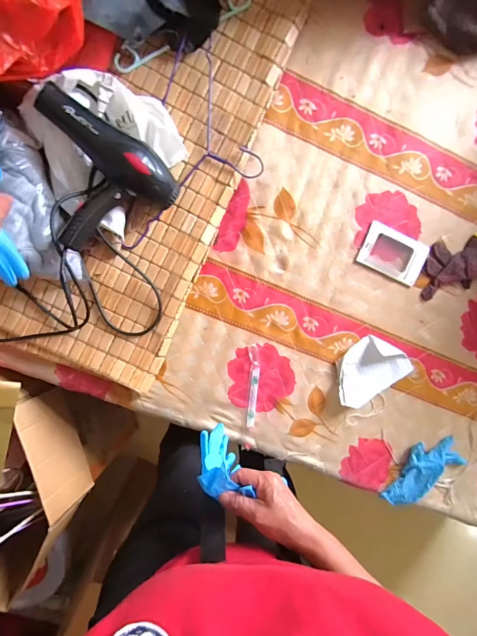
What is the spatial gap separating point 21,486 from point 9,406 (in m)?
0.296

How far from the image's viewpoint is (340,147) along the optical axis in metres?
0.665

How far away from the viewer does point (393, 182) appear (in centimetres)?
68.4

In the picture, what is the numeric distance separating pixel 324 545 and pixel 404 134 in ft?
2.402

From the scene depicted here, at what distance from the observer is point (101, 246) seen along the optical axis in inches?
24.25

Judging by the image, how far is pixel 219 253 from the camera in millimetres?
659

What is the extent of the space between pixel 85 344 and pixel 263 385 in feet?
1.194

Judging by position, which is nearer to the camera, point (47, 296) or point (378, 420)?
point (47, 296)

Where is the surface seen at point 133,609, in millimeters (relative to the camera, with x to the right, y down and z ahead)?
(-65, 179, 205)

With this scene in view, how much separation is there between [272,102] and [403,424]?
0.724 m

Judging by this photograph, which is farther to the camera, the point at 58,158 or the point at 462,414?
the point at 462,414

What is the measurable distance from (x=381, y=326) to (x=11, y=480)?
34.31 inches

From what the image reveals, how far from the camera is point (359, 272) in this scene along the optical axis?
691 mm

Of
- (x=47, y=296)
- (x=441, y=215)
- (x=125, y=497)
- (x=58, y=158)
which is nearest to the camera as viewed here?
(x=58, y=158)

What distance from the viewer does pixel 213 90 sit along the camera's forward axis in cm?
61.7

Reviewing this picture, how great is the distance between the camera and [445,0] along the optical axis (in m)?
0.609

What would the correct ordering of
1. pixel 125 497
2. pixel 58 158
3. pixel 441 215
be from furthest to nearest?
pixel 125 497 → pixel 441 215 → pixel 58 158

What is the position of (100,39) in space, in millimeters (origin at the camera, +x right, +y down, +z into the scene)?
(-229, -463, 553)

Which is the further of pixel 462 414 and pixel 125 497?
pixel 125 497

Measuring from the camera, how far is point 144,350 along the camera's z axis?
64.8 centimetres

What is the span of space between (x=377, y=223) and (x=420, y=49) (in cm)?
34.8

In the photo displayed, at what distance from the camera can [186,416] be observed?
69.9 cm

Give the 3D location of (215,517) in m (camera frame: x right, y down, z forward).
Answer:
(-0.037, 0.325, 0.542)
